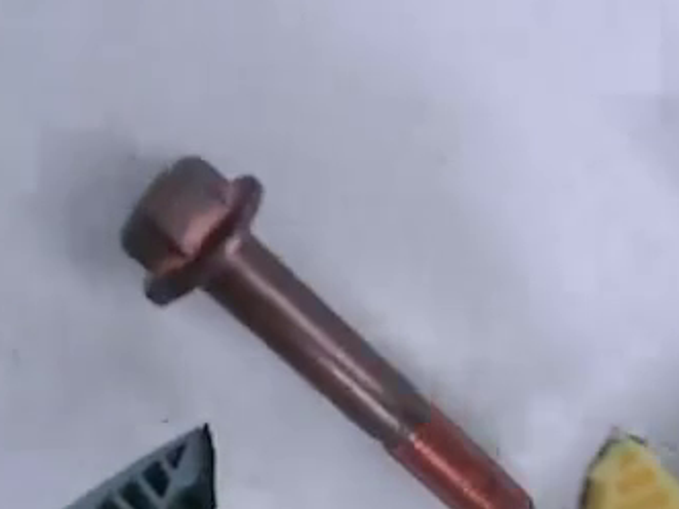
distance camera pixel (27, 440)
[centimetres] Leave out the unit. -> 13.3
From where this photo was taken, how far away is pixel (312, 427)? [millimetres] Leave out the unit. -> 145
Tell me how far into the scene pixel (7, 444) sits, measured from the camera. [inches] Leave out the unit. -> 5.2
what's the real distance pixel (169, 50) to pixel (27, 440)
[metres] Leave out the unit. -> 0.060
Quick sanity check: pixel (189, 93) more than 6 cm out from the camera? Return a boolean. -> true
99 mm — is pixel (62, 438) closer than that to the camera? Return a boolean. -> false
